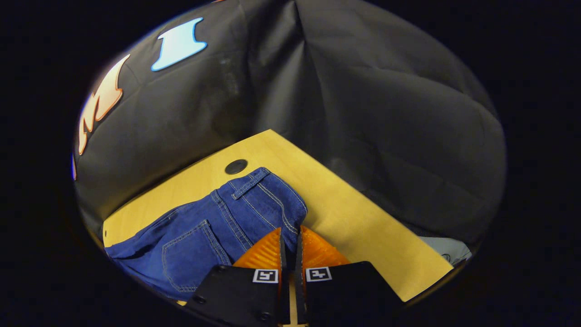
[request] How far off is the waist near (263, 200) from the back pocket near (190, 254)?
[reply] About 12.6 centimetres
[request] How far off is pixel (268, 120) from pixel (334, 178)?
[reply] About 30.8 centimetres
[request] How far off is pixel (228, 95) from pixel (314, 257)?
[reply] About 39.4 centimetres
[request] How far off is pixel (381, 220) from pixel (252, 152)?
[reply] About 25.3 centimetres
